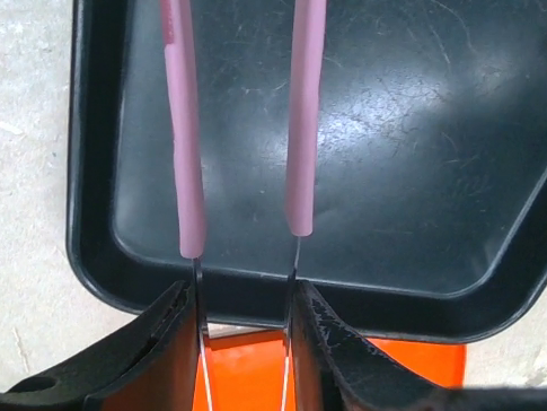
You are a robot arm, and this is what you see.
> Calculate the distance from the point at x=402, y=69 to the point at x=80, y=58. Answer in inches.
approx 5 inches
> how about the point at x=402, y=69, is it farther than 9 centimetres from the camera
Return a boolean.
true
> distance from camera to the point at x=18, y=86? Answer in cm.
Estimated at 20 centimetres.
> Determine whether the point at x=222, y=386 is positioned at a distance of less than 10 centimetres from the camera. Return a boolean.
false
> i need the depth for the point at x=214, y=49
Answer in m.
Roughly 0.20 metres.
